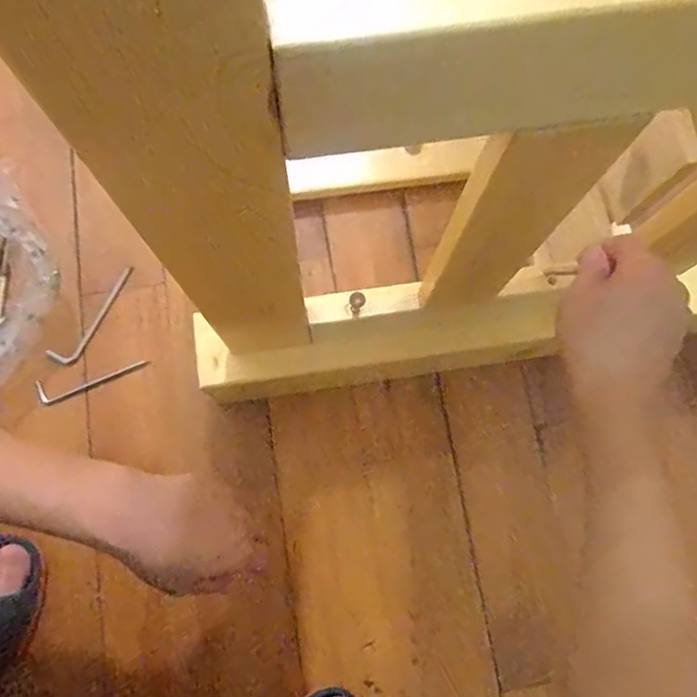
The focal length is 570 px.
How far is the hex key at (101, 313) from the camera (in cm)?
60.0
